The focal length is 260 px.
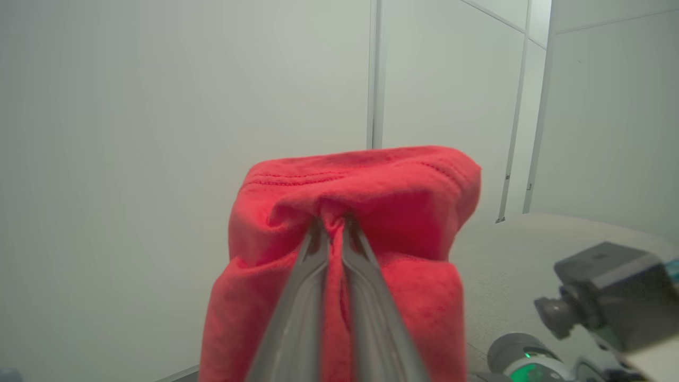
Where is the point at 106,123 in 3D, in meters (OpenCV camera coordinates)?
(-0.468, -0.157, 0.495)

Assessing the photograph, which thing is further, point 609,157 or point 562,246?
point 609,157

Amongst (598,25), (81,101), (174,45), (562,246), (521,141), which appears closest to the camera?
(81,101)

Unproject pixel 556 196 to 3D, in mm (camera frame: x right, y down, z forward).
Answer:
(1129, -31, 1319)

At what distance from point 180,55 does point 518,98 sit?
63.69 inches

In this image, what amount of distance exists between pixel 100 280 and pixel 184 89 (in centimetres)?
45.7

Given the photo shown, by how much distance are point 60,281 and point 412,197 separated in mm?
743

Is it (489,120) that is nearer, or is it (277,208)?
(277,208)

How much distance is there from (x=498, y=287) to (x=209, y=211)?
2.302 ft

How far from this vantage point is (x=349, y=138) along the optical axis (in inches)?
33.99

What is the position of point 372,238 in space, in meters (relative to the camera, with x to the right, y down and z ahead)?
(0.012, 0.014, 0.100)

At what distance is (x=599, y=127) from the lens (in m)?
1.14

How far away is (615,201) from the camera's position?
1.12 metres

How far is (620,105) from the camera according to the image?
1.06 meters

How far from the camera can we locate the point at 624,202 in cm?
109.6

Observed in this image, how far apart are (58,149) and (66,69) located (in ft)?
0.49

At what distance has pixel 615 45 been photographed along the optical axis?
1042mm

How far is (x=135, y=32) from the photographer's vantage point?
491 millimetres

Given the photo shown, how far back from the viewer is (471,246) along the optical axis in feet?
2.54

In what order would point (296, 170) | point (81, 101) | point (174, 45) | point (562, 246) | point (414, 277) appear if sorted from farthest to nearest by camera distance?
point (562, 246) > point (174, 45) > point (81, 101) > point (296, 170) > point (414, 277)

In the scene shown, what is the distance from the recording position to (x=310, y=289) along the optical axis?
68mm

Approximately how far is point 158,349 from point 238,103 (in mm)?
657

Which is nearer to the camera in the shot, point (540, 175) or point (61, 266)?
point (61, 266)
